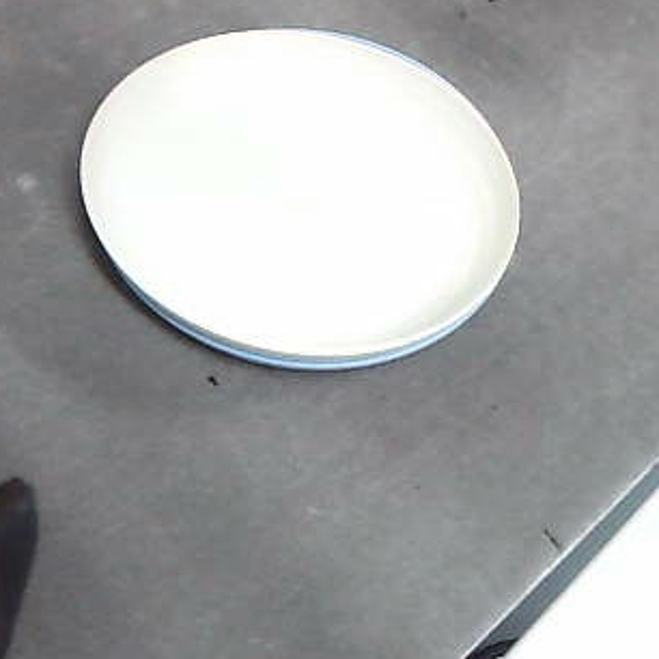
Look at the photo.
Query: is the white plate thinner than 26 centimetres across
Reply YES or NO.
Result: YES
